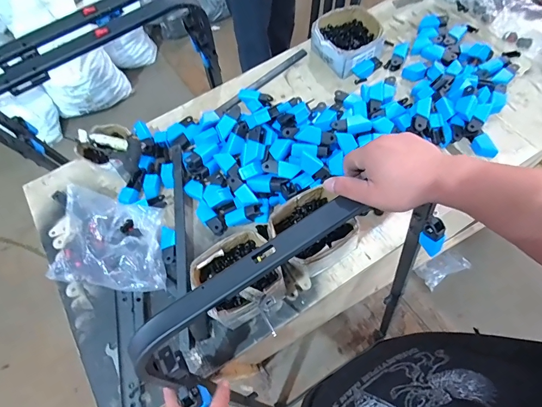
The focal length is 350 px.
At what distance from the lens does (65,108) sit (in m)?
1.964

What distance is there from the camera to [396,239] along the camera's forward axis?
726 mm

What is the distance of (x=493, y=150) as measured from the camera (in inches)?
30.71

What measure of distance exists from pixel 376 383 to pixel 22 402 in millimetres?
1720

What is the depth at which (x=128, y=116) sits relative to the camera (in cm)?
211.5

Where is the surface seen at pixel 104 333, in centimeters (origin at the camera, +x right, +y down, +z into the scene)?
(-32.9, 25.8, 69.5)

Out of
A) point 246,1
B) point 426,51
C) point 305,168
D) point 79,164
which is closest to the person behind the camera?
point 305,168

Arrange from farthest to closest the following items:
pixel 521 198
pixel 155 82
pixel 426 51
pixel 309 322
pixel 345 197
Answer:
pixel 155 82, pixel 309 322, pixel 426 51, pixel 345 197, pixel 521 198

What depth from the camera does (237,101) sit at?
0.931m

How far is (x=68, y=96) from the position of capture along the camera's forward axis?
187.1 centimetres

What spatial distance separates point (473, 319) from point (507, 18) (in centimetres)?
104.0

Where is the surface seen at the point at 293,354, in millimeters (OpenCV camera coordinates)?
(84, 578, 1342)

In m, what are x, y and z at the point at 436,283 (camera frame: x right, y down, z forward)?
(0.654, 0.317, 1.385)

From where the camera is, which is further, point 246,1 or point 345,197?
point 246,1

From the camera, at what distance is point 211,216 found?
2.509 ft

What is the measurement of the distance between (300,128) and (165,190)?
34.4cm

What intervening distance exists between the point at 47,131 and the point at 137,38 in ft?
2.583

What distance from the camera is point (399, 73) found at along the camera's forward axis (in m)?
0.954

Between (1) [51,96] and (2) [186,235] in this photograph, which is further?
(1) [51,96]

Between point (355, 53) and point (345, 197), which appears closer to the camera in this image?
point (345, 197)

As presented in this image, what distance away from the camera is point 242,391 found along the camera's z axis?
1291 millimetres

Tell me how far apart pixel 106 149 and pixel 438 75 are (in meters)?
0.822

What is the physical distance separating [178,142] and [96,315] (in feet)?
1.418
